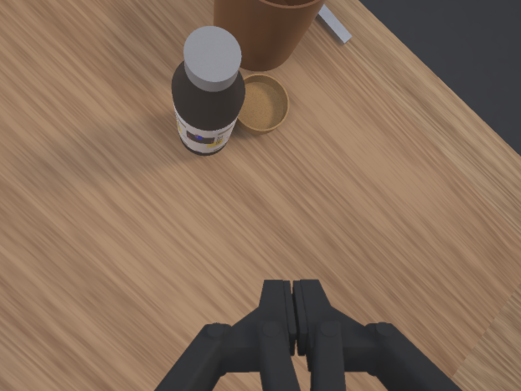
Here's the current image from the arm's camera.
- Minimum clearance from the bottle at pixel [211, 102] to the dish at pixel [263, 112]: 0.7 cm
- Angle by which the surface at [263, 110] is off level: 0 degrees
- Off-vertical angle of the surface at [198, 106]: 21 degrees
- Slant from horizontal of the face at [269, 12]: 89 degrees
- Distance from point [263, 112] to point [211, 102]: 13.7 cm
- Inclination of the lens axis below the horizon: 78 degrees
